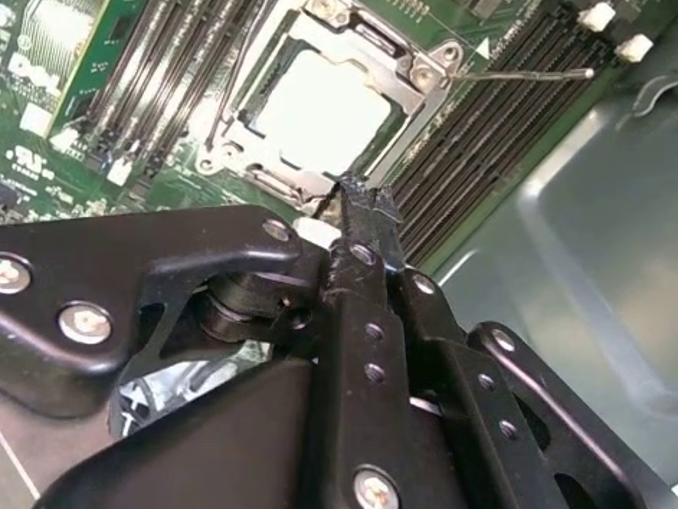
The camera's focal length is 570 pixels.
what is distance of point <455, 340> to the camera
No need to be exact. about 11cm
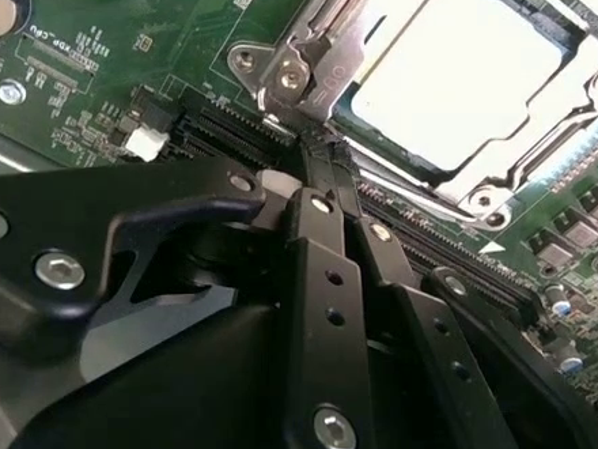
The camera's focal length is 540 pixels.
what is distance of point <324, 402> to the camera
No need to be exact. about 7cm
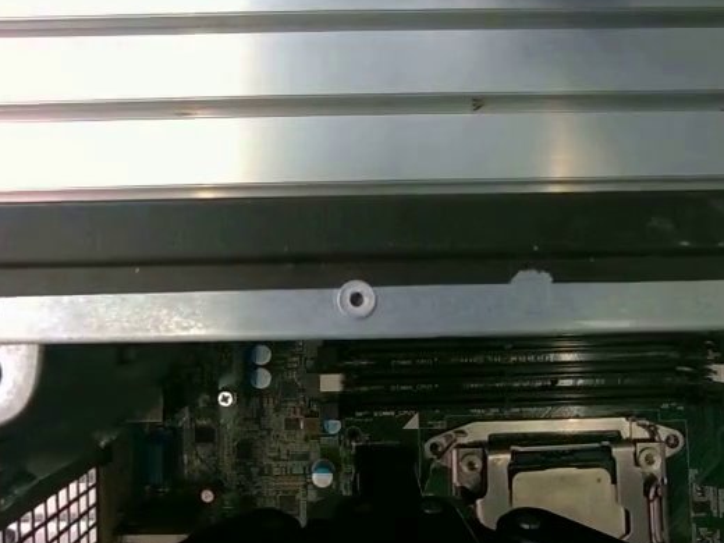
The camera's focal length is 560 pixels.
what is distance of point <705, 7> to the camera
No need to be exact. about 26cm
